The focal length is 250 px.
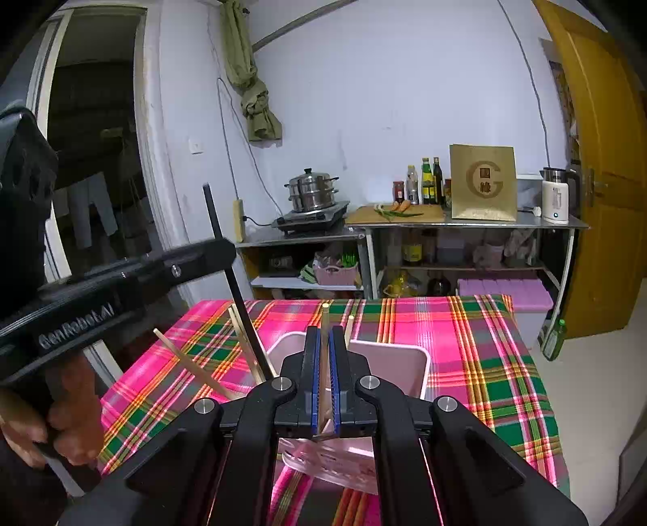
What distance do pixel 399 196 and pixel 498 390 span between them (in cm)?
125.0

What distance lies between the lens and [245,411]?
64 mm

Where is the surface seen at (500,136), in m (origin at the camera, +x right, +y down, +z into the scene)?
(0.991, -0.750, 0.968)

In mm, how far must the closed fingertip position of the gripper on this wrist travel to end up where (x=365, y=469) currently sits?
134

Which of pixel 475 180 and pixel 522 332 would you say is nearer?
pixel 475 180

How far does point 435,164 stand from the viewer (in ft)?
3.821

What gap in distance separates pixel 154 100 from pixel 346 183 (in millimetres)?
1206

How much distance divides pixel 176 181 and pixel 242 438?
1.227 m

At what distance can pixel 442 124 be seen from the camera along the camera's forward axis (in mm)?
1081

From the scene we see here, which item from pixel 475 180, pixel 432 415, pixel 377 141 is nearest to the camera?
pixel 432 415

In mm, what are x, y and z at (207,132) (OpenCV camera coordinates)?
(-610, -739, 1072)

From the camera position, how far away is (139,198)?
221.6 centimetres

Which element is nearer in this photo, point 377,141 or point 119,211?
point 377,141

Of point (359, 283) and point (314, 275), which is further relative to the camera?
point (314, 275)

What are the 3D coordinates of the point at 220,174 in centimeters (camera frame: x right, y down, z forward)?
(-54.7, -51.8, 118.8)

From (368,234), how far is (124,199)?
274.7cm

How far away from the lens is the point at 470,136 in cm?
104.6

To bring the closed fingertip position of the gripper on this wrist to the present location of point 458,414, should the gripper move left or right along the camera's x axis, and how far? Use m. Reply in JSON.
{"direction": "right", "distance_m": 0.041}

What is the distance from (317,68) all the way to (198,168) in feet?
3.115

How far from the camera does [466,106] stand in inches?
38.26

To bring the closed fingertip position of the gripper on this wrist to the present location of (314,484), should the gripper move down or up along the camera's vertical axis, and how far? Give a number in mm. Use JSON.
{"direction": "down", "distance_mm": 198}

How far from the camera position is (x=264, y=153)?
1540 mm

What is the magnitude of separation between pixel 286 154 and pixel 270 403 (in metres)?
1.660

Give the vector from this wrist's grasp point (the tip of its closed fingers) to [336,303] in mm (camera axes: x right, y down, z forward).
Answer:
(31, 34, 425)

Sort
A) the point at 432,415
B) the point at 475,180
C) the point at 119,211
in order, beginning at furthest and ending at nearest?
the point at 119,211
the point at 475,180
the point at 432,415

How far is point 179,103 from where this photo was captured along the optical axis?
2.882 feet

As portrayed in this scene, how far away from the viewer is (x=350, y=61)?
3.551 ft
